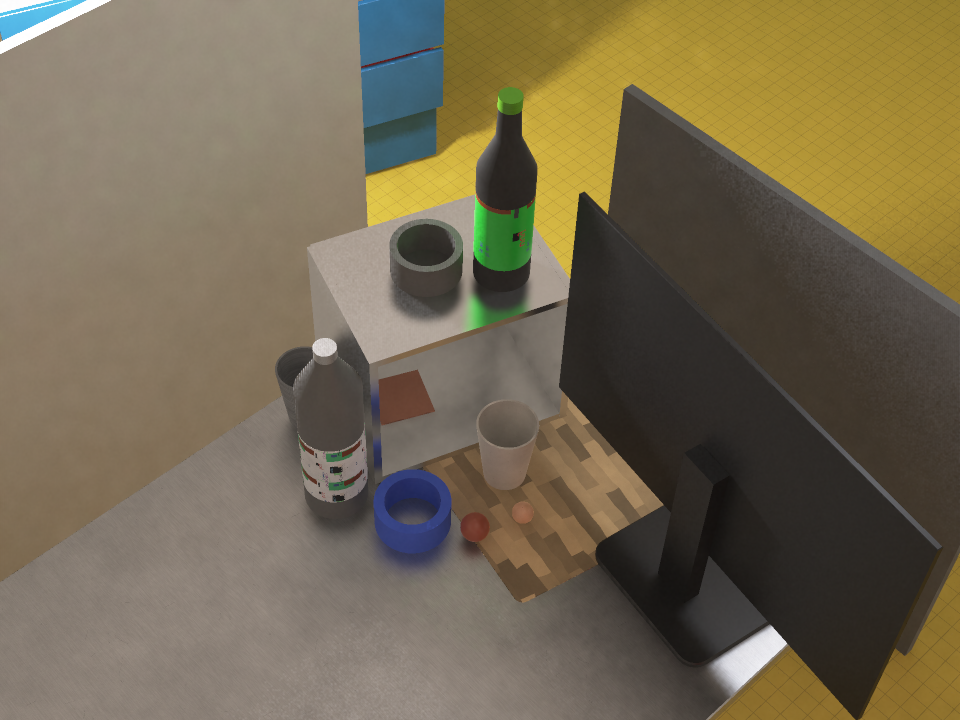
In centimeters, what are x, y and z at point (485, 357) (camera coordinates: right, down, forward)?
(0.8, -0.4, 223.7)

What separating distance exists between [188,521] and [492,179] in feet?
2.098

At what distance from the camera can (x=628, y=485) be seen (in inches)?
83.09

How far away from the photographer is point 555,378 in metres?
2.142

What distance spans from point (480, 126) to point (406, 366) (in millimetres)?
1381

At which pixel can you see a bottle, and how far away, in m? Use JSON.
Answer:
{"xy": [505, 201], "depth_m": 1.856}

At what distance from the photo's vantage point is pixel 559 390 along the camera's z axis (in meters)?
2.142

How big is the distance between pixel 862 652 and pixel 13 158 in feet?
4.121

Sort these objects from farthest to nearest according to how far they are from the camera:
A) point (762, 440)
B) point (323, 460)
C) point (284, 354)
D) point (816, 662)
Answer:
point (284, 354)
point (323, 460)
point (816, 662)
point (762, 440)

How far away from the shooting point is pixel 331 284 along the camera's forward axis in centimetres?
198.3

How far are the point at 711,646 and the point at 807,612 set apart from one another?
0.207m

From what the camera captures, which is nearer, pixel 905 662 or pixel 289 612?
pixel 289 612

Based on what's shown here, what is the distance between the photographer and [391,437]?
7.017 ft

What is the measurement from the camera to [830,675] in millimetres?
1784

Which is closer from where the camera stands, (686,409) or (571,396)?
(686,409)

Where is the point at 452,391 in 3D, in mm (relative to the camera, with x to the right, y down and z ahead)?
(-40, 46, 2195)

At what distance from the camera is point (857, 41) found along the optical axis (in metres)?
3.721

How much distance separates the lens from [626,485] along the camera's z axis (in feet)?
6.924
